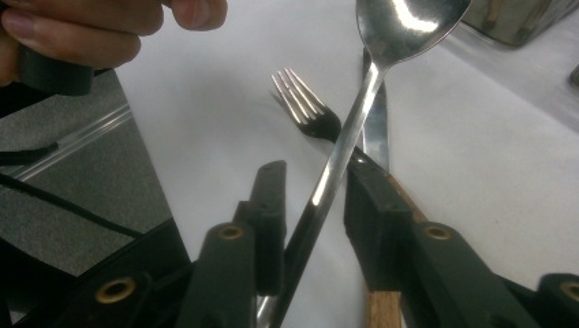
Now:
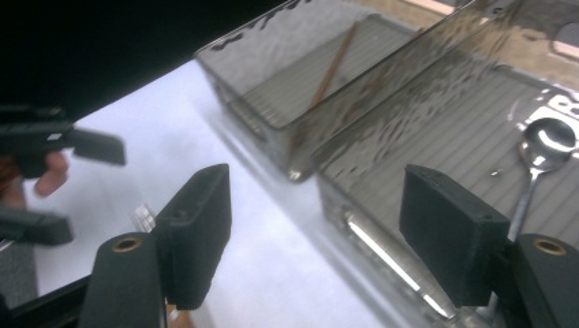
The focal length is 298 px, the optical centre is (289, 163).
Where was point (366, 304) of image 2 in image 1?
out of view
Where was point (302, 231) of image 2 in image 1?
[540, 107]
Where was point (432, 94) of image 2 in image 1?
out of view
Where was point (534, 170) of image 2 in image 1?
out of view
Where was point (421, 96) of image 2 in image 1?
out of view
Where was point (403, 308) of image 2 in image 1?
out of view
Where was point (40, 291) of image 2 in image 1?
[161, 171]
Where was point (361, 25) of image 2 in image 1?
out of view
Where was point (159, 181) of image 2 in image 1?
[296, 47]
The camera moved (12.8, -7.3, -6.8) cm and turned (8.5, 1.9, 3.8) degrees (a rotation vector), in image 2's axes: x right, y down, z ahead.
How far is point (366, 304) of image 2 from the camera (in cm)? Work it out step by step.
Same point in image 1: out of view, so can't triangulate
Depth ≈ 20.8 cm
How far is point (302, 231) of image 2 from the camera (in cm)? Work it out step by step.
Same point in image 1: (540, 107)
Lens distortion: small
Corrected for the turn = (540, 107) rotated by (-8.5, -1.9, -3.8) degrees = (516, 137)
Disparity in x = 516 − 302 = 214 px
Pixels from centre = 516 − 289 = 227 px
Depth = (focal length × move right − pixels from centre × move ahead) / disparity = (298 × 12.8 − 227 × (-6.8)) / 214 = (3814.4 − (-1543.6)) / 214 = 5358 / 214 = 25.0 cm
